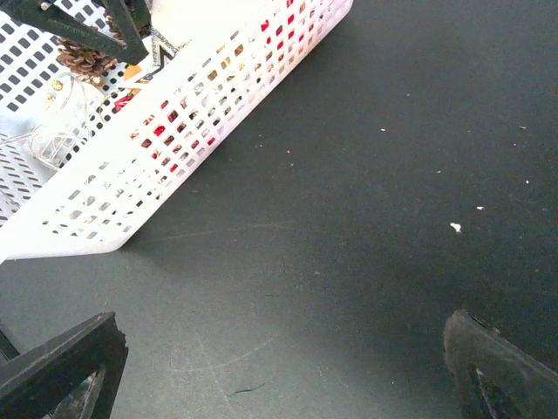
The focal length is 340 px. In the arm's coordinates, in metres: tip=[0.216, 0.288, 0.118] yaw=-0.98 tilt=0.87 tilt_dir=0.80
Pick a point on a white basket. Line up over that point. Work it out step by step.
White basket: at (84, 209)
Where the gripper would land: (330, 342)
Error right in the image ≈ -0.118 m
Error up in the image ≈ 0.063 m
Image right, in the arm's axes = (cos(yaw), sin(yaw)) = (cos(-0.98), sin(-0.98)) = (0.557, -0.830)
Image up, in the arm's axes = (-sin(yaw), cos(yaw)) = (0.830, 0.557)
Move = error right · image right + error up · image up = -0.118 · (0.557, -0.830) + 0.063 · (0.830, 0.557) = (-0.013, 0.133) m
Target = tip + move = (0.216, 0.288) + (-0.013, 0.133) = (0.203, 0.421) m
Distance to move = √((-0.013)² + 0.133²) = 0.134 m
Lined up before moving (within 0.02 m)? 0.134 ≥ 0.02, so no
